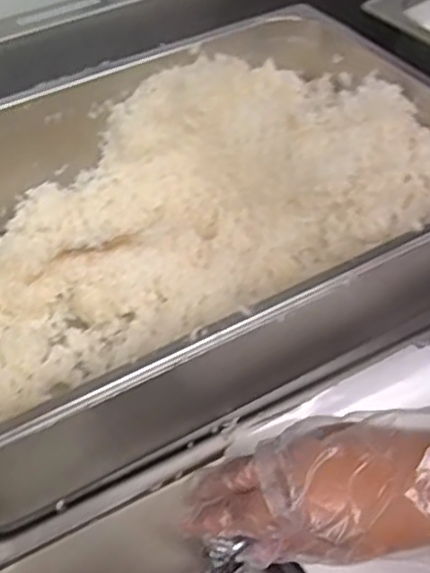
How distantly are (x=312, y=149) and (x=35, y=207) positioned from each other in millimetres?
254

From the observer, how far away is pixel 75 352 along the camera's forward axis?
583 millimetres

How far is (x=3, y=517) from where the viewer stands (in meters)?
0.476

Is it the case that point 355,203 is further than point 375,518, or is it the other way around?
point 355,203

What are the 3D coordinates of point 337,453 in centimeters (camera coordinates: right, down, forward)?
(6.4, 9.0, 37.6)

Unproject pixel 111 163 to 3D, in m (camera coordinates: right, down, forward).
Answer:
(-0.101, -0.117, 0.668)

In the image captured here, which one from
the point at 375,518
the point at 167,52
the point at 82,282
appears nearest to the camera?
the point at 375,518

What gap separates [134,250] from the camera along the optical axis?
595 mm

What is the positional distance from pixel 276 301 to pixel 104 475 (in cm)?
19.7

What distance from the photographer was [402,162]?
1.960ft

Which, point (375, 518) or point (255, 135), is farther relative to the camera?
point (255, 135)

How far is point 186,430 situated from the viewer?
540 mm

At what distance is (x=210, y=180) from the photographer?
2.212ft

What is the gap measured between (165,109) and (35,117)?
0.118 m

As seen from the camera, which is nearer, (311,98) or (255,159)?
(255,159)

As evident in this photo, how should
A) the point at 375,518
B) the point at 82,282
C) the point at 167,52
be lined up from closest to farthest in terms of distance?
the point at 375,518, the point at 82,282, the point at 167,52

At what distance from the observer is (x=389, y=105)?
0.602m

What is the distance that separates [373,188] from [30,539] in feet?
1.275

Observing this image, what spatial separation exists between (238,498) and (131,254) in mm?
259

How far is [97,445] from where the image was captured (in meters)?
0.519

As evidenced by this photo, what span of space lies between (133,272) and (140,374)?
0.200 meters

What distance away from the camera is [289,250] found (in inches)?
24.89

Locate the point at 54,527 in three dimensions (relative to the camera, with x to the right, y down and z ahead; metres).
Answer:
(-0.118, 0.177, 0.488)
